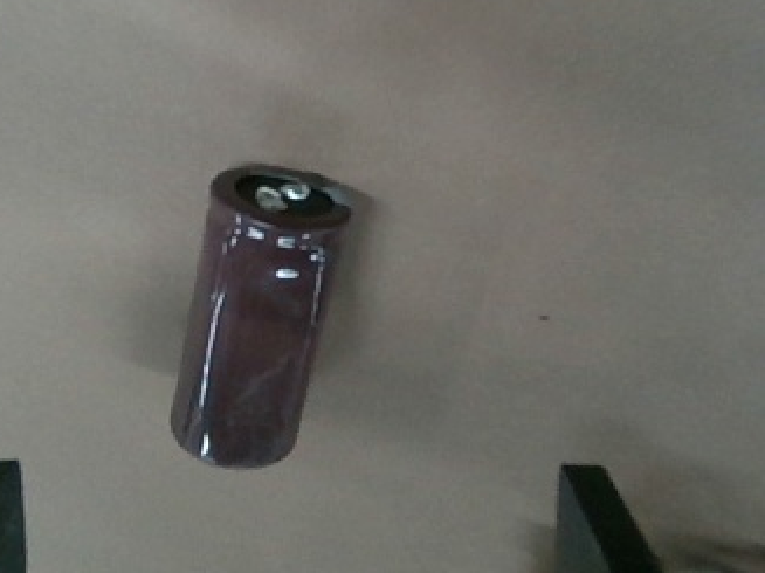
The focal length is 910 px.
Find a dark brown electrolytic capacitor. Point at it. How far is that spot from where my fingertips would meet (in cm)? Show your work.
Where the fingertips would meet: at (289, 514), depth: about 16.4 cm
Dark brown electrolytic capacitor: at (274, 230), depth: about 18.4 cm
Ahead = object depth - fingertip depth = 18.4 - 16.4 = 2.0 cm
Right of the fingertips: about -0.4 cm
Down from the fingertips: about -5.0 cm
Distance = sqrt(ahead^2 + right^2 + down^2) = sqrt(2.0^2 + (-0.4)^2 + (-5.0)^2) = 5.4 cm
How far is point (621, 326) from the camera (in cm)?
21.1
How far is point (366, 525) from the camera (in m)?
0.236
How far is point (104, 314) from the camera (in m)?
0.223
